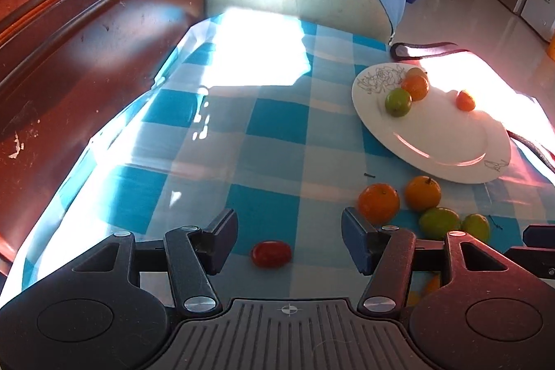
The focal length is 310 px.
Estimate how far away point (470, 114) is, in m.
0.340
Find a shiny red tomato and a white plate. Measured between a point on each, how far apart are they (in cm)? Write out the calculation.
Shiny red tomato: pixel (268, 255), depth ≈ 19.0 cm
White plate: pixel (455, 145), depth ≈ 29.8 cm
Gap in the image plane ≈ 20.4 cm
Depth gap = 29.8 − 19.0 = 10.8 cm
Distance = √(gap in the image plane² + depth gap²) = √(20.4² + 10.8²) = 23.1 cm
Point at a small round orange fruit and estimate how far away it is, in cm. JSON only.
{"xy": [377, 204], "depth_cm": 21.7}
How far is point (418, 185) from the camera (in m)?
0.231
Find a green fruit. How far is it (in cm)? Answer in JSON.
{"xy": [437, 221], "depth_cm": 21.1}
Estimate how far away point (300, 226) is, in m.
0.221
